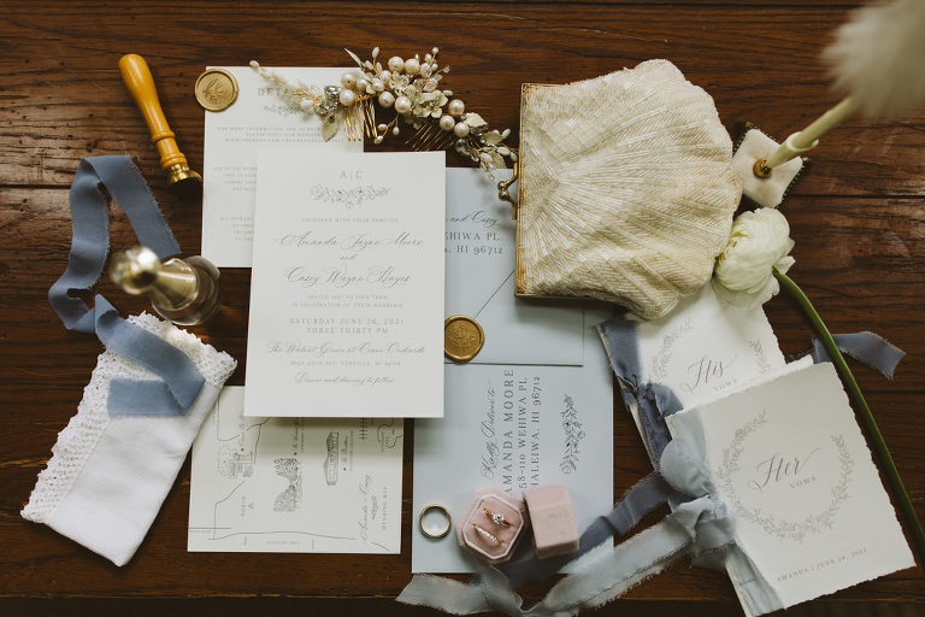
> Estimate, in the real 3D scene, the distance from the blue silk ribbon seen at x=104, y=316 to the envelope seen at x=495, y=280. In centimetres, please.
Roughly 25.8 centimetres.
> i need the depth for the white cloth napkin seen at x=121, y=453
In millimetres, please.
Roughly 465 millimetres.
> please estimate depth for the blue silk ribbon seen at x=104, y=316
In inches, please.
Roughly 18.3 inches.
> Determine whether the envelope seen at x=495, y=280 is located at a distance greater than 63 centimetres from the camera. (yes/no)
No.
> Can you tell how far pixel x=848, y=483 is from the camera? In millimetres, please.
Roughly 465 millimetres.
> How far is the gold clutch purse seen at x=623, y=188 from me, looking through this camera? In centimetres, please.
Roughly 44.8 centimetres.
